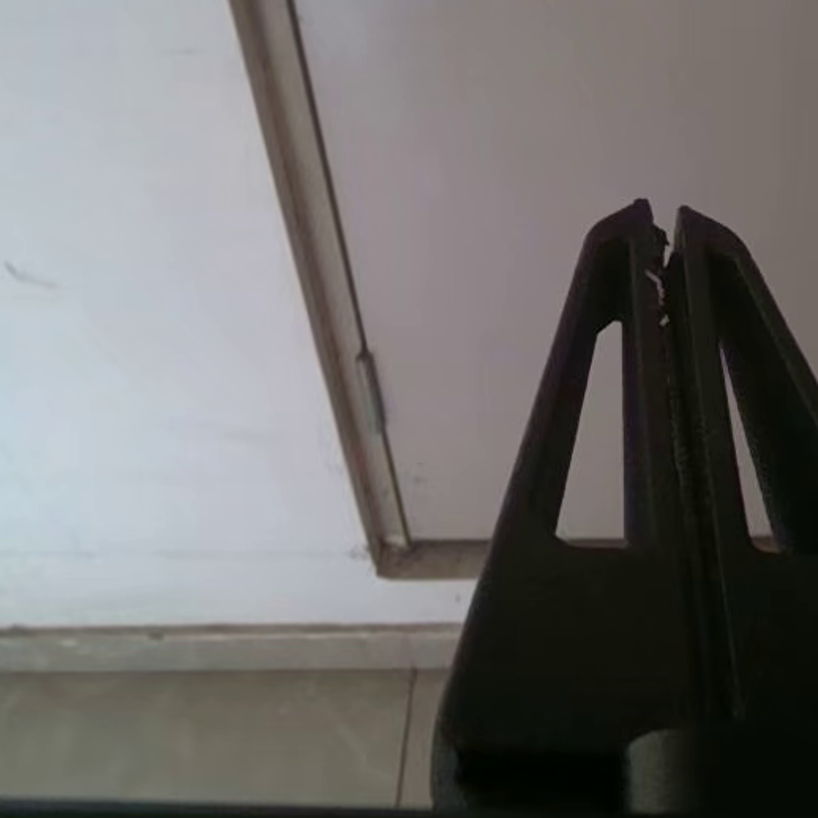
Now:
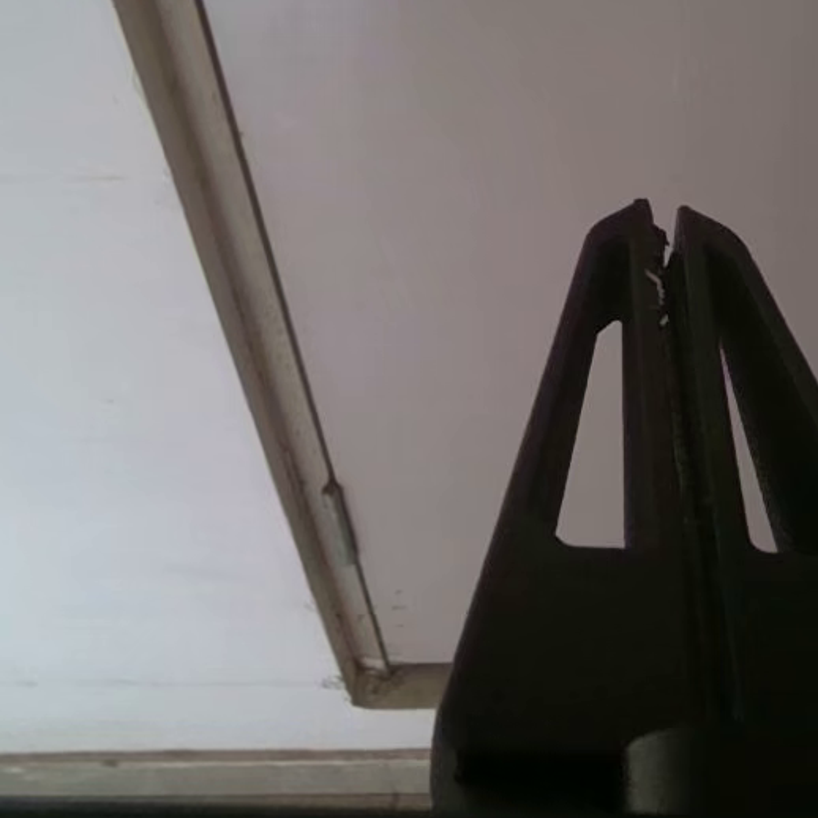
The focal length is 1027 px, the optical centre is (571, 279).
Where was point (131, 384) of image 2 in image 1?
[196, 248]
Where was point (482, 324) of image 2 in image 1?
[499, 197]
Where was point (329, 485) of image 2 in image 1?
[361, 353]
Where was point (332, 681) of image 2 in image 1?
[359, 551]
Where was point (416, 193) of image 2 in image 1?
[445, 73]
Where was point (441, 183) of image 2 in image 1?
[466, 64]
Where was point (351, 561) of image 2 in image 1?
[379, 430]
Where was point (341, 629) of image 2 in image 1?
[369, 503]
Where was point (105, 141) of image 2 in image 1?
[186, 18]
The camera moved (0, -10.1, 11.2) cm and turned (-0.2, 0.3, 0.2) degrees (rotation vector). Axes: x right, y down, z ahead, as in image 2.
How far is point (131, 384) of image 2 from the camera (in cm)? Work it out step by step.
Match in image 1: (196, 248)
Lens distortion: small
Corrected for the turn = (196, 248) rotated by (0.2, -0.3, -0.2) degrees = (190, 246)
Disparity in y = 246 − 384 = -138 px
Pixels from centre = 246 − 279 = -33 px
Depth = (focal length × move down − pixels from centre × move ahead) / disparity = (1027 × (-10.1) − (-33) × 11.2) / (-138) = (-10372.7 − (-369.6)) / (-138) = -10003.1 / (-138) = 72.5 cm
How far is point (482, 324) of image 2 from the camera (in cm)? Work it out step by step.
Match in image 1: (499, 197)
Lens distortion: small
Corrected for the turn = (499, 197) rotated by (0.2, -0.3, -0.2) degrees = (493, 194)
Disparity in y = 194 − 324 = -130 px
Pixels from centre = 194 − 279 = -85 px
Depth = (focal length × move down − pixels from centre × move ahead) / disparity = (1027 × (-10.1) − (-85) × 11.2) / (-130) = (-10372.7 − (-952)) / (-130) = -9420.7 / (-130) = 72.5 cm
